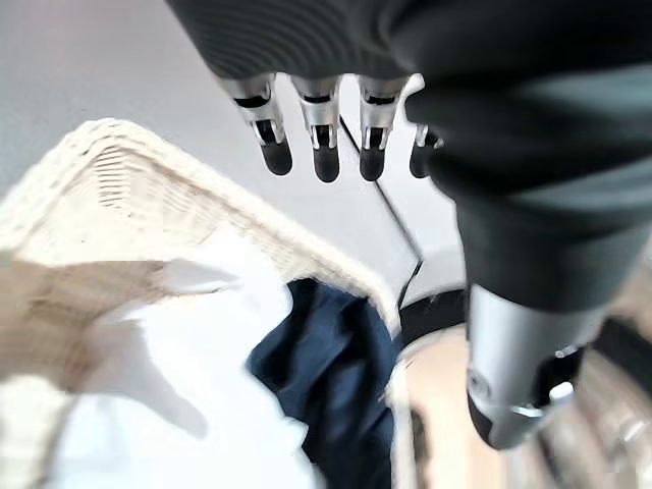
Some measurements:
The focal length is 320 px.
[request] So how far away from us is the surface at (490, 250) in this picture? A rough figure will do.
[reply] It's 6 cm away.
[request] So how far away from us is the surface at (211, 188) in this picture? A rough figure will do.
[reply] It's 24 cm away.
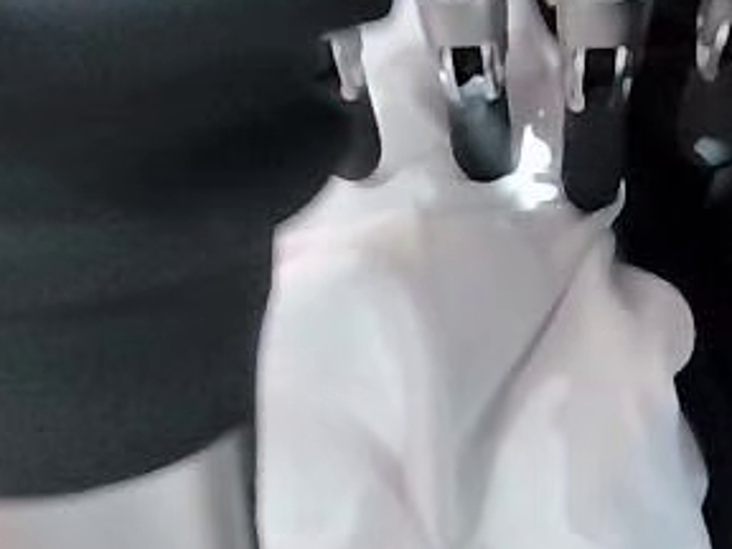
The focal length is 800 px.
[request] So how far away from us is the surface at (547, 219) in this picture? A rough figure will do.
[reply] It's 18 cm away.
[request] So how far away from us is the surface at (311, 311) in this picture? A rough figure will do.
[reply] It's 17 cm away.
